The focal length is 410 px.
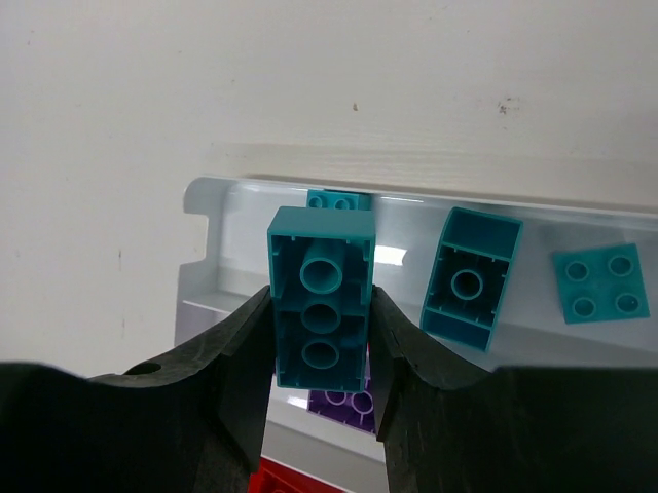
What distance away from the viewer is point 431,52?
215mm

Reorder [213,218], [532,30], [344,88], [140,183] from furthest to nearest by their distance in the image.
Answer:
[140,183] > [213,218] > [344,88] > [532,30]

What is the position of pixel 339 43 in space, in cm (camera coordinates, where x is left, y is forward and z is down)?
(-0.1, 23.6, -11.8)

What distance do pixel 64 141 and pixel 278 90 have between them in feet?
0.716

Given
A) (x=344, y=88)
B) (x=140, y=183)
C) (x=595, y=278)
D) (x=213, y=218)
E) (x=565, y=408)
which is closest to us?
(x=565, y=408)

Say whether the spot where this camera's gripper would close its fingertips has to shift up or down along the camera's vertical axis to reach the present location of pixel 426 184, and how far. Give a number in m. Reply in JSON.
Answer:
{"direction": "up", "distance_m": 0.051}

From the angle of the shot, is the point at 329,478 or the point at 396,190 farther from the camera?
the point at 329,478

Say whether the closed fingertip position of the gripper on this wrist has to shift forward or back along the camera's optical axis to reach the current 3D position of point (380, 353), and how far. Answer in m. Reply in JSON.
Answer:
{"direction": "back", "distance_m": 0.050}

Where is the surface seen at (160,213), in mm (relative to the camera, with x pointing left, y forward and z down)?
(133, 302, -23)

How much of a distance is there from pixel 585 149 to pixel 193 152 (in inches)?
9.48

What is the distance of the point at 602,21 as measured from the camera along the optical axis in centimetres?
18.3

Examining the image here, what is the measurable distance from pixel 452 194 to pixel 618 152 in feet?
0.250

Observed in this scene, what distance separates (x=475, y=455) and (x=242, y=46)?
0.281m

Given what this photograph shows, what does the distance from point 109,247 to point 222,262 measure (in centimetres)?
11.9

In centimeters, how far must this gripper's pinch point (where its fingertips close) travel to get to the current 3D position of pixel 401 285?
8.9

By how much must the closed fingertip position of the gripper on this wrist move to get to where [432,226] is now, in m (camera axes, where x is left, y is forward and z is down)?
(-0.057, 0.070, -0.028)

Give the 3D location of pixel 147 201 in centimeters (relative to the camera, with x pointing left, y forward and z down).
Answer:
(14.6, 30.7, -3.2)

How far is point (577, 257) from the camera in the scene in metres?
0.181

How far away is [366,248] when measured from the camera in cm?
12.4

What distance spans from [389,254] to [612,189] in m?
0.112

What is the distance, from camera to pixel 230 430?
81 mm

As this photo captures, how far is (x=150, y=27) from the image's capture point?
11.72 inches

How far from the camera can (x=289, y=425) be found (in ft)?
0.860

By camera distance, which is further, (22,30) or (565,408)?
(22,30)

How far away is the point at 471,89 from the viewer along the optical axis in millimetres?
208

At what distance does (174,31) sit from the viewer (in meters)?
0.288

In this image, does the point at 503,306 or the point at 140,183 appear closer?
the point at 503,306
